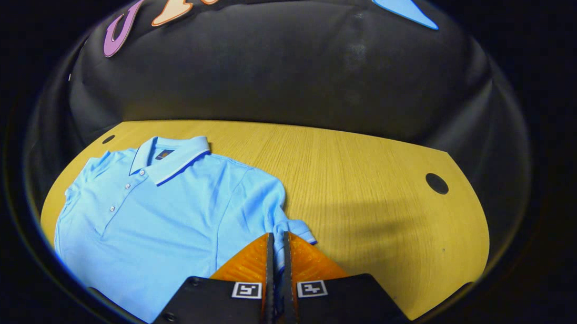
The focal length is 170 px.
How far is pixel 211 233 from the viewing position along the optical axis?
0.485 ft

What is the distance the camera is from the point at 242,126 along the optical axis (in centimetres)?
32.9

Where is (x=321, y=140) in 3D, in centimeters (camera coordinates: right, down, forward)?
(5.7, -4.2, 28.8)

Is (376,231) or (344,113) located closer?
(376,231)

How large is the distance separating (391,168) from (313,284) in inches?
9.17

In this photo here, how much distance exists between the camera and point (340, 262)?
12.5 cm

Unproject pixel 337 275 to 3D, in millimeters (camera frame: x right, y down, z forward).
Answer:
(30, 75, 74)

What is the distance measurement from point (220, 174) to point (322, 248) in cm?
16.6

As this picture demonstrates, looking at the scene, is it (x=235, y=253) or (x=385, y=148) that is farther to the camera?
(x=385, y=148)

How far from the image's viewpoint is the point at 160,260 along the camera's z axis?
106mm

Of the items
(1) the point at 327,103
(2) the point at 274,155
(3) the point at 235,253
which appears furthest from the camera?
(1) the point at 327,103

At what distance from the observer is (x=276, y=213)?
0.526 ft

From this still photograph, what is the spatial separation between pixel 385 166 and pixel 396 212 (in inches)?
3.72

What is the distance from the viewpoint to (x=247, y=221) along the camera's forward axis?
0.161 m

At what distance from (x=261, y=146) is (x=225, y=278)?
0.229m

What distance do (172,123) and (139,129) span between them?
13.1 cm

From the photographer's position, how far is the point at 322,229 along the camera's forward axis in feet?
0.506

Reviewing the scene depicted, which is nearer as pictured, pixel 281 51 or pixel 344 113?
pixel 281 51

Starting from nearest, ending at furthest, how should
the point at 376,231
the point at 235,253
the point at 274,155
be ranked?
the point at 235,253
the point at 376,231
the point at 274,155

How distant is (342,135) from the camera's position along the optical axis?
0.308 meters

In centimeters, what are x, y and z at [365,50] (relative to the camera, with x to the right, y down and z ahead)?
(13.9, -22.5, 21.0)

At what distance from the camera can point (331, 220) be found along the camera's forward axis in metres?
0.163

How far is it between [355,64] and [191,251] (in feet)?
1.267
